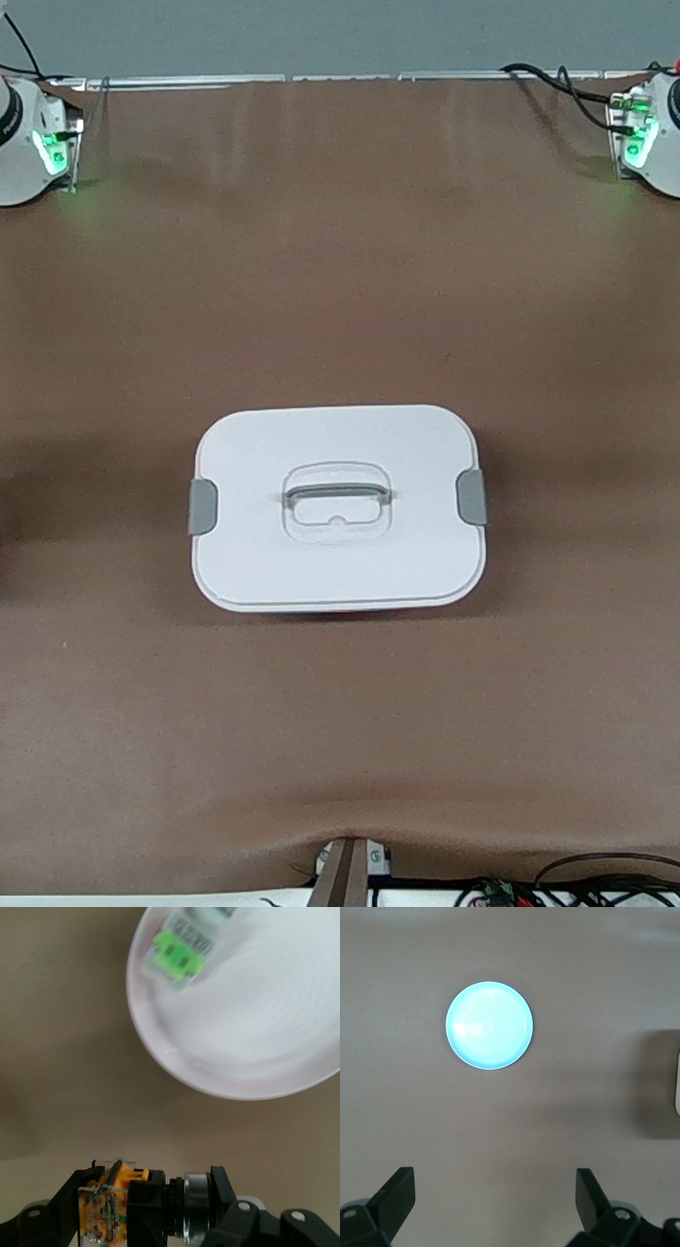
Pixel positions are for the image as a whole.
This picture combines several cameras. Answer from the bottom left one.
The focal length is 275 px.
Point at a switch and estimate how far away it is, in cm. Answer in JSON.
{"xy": [119, 1205], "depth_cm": 12.9}
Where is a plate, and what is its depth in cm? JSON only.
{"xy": [278, 1019], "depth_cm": 21.8}
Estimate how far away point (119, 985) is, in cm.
23.0
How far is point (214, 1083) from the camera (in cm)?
25.3
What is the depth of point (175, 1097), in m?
0.287
